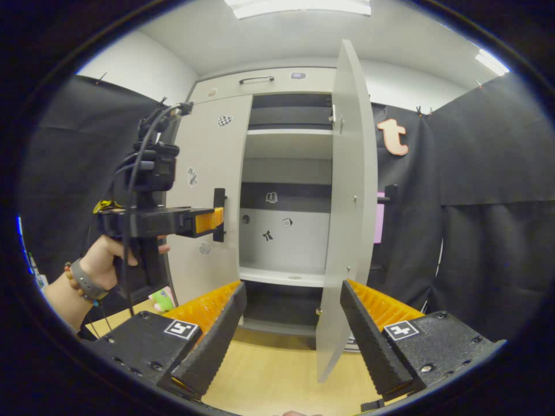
Operator: I'd like the distance from the camera to the surface at (379, 161). (in cm)
Robot: 88.3 cm.
Operator: Is it the surface at (306, 342) or the surface at (425, 320) that's farther from the camera?
Robot: The surface at (306, 342).
Operator: closer to camera: the surface at (206, 99) or the surface at (304, 312)?
Robot: The surface at (206, 99).
Operator: Camera distance of the surface at (425, 301)? (in cm)
Robot: 76.7 cm.
